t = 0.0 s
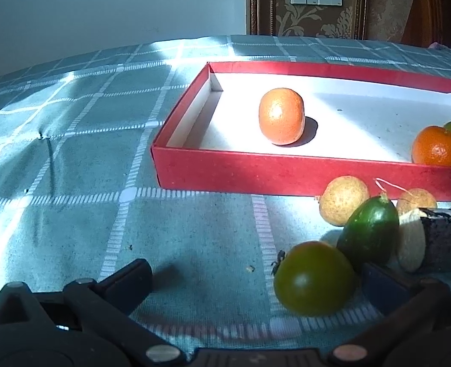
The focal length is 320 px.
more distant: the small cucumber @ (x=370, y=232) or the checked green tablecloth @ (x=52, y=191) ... the checked green tablecloth
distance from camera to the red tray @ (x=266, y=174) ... 19.4 cm
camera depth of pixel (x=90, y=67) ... 50.7 cm
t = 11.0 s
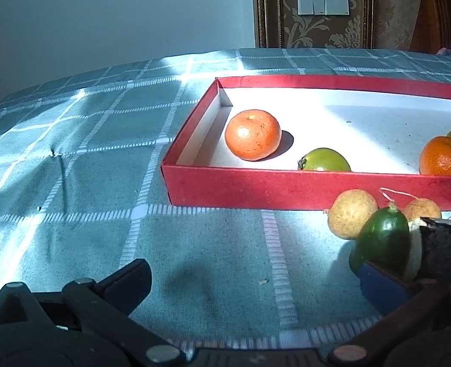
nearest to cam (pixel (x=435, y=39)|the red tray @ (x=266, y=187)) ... the red tray @ (x=266, y=187)
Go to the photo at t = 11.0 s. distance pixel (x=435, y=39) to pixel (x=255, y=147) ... 104.4 cm
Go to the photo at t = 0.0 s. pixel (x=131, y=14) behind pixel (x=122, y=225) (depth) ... 54.5 cm
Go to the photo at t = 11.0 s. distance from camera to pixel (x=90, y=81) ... 55.3 cm
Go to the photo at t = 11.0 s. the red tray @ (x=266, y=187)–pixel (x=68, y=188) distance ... 17.4 cm
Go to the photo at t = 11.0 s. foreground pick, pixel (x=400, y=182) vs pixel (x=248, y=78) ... pixel (x=400, y=182)
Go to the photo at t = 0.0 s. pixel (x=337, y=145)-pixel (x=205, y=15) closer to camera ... pixel (x=337, y=145)
